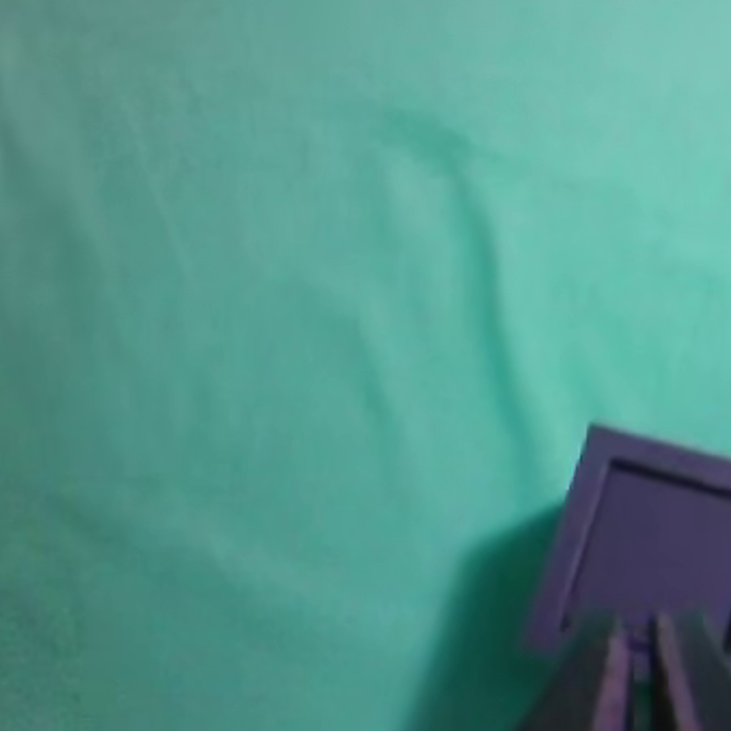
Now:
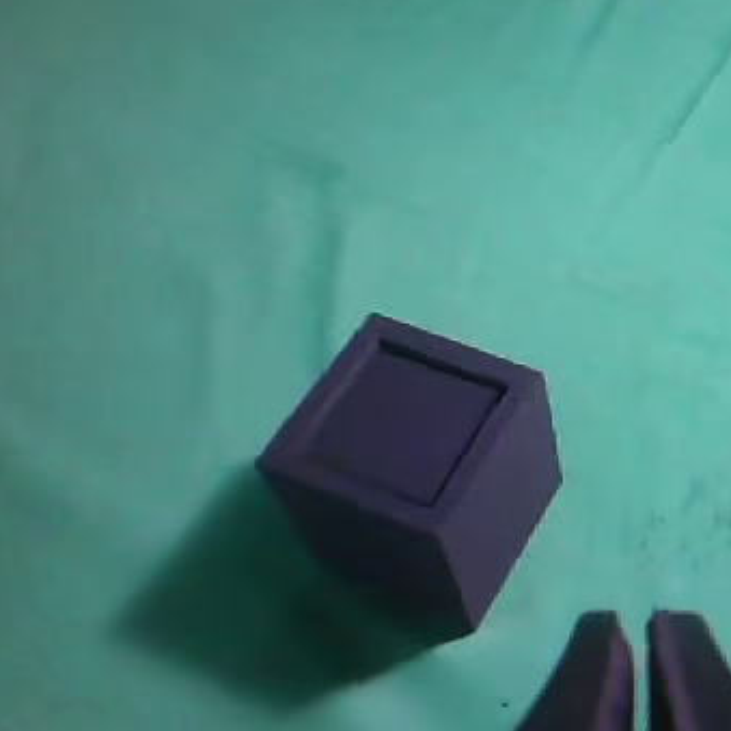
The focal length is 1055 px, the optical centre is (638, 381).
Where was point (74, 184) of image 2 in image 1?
[175, 210]
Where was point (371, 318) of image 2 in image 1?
[591, 429]
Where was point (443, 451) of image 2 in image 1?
[719, 595]
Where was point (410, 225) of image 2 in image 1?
[560, 203]
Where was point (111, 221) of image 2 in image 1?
[231, 253]
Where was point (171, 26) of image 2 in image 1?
out of view
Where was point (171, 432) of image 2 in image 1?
[384, 515]
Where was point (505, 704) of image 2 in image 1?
out of view
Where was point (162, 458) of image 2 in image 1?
[386, 548]
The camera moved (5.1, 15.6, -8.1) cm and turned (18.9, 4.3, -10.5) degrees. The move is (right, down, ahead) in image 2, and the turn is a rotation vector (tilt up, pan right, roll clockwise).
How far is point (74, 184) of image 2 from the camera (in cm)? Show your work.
In image 1: (175, 210)
Lens distortion: small
Without the rotation = (175, 210) rotated by (-18.9, -4.3, 10.5) degrees = (92, 468)
Disparity in y = 468 - 184 = 284 px
Pixels from centre = 468 - 381 = 87 px
Depth = (focal length * move down - pixels from centre * move ahead) / disparity = (1055 * 15.6 - 87 * (-8.1)) / 284 = (16458 - (-704.7)) / 284 = 17162.7 / 284 = 60.4 cm
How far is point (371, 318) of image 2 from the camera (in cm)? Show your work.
In image 1: (591, 429)
Lens distortion: small
Without the rotation = (591, 429) rotated by (-18.9, -4.3, 10.5) degrees = (462, 778)
Disparity in y = 778 - 318 = 460 px
Pixels from centre = 778 - 381 = 397 px
Depth = (focal length * move down - pixels from centre * move ahead) / disparity = (1055 * 15.6 - 397 * (-8.1)) / 460 = (16458 - (-3215.7)) / 460 = 19673.7 / 460 = 42.8 cm
